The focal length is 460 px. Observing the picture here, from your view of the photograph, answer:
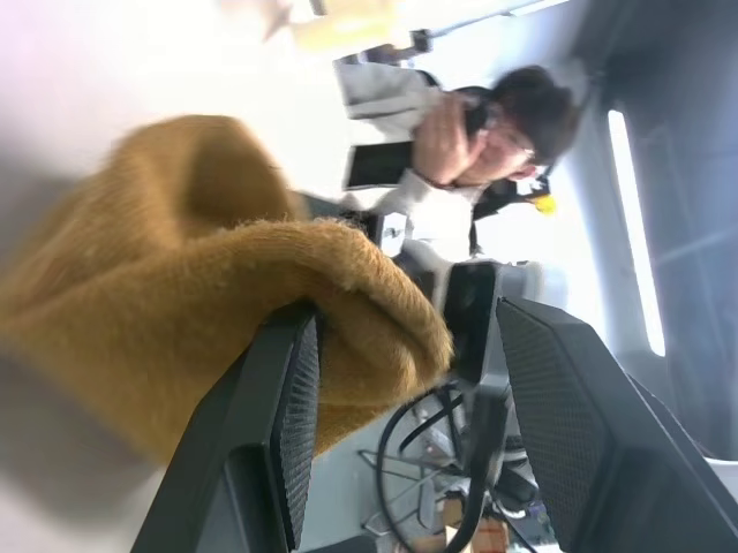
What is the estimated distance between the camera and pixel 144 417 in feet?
0.343

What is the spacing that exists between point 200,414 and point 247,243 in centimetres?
3.2

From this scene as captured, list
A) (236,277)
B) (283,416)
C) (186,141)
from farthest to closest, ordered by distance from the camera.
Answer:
(186,141), (236,277), (283,416)

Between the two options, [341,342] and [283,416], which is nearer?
[283,416]

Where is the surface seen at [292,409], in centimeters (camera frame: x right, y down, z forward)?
(-1.2, 2.0, 6.9)

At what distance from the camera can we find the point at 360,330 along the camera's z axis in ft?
0.316

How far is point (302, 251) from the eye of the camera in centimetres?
8.2

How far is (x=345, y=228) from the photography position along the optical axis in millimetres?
86

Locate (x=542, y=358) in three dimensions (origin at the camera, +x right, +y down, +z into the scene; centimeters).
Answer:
(3.0, 1.4, 7.8)

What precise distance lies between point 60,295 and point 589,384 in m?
0.098

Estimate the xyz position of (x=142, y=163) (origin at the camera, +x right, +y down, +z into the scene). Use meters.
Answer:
(-0.055, -0.028, 0.109)

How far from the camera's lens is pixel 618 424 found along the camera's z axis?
59 mm

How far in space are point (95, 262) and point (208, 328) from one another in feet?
0.094

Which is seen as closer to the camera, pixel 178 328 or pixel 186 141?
pixel 178 328

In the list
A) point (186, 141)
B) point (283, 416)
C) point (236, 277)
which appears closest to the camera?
point (283, 416)

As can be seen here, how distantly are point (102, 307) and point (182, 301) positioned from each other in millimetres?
16

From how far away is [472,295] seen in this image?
0.541ft

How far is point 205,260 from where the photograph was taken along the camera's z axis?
3.30 inches

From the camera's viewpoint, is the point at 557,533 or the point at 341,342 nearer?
the point at 557,533

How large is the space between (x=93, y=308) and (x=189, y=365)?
22mm

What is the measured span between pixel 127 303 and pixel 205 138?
0.200 ft

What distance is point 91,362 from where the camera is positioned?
0.092 m

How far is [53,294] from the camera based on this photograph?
0.091m
